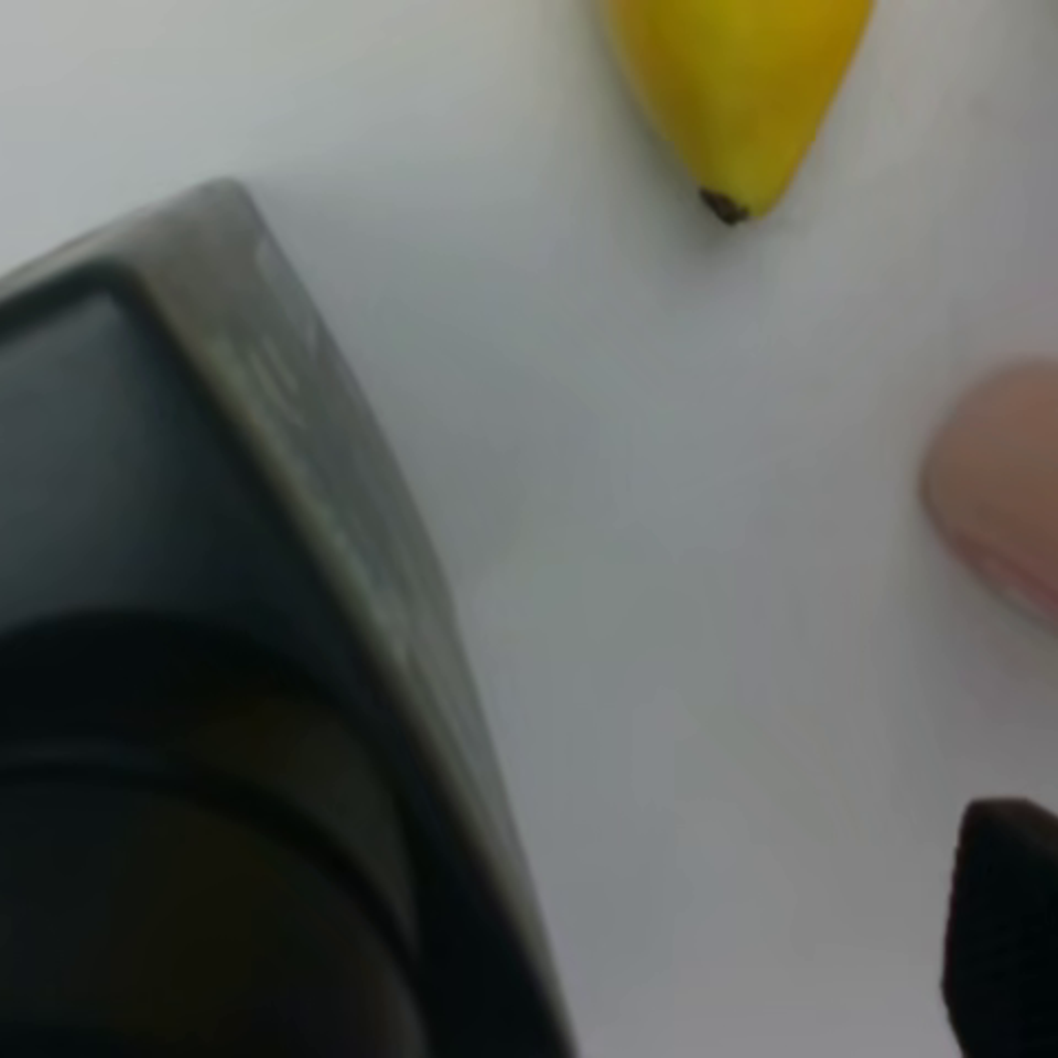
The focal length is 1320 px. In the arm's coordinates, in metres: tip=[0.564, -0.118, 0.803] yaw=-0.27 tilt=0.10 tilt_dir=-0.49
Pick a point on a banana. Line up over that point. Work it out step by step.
Banana: pixel (737, 78)
Going straight down, the gripper lands at: (377, 567)
Offset right in the image ≈ 0.037 m
Offset up in the image ≈ 0.063 m
Image right, in the arm's axes = (cos(yaw), sin(yaw)) = (cos(-0.27), sin(-0.27)) = (0.964, -0.267)
Image up, in the arm's axes = (-sin(yaw), cos(yaw)) = (0.267, 0.964)
Move = offset right × image right + offset up × image up = 0.037 × (0.964, -0.267) + 0.063 × (0.267, 0.964) = (0.052, 0.051) m
Goal = tip + move = (0.564, -0.118) + (0.052, 0.051) = (0.616, -0.067) m
Length of the move = √(0.052² + 0.051²) = 0.073 m
Already lined up (within 0.02 m)? 0.073 ≥ 0.02, so no
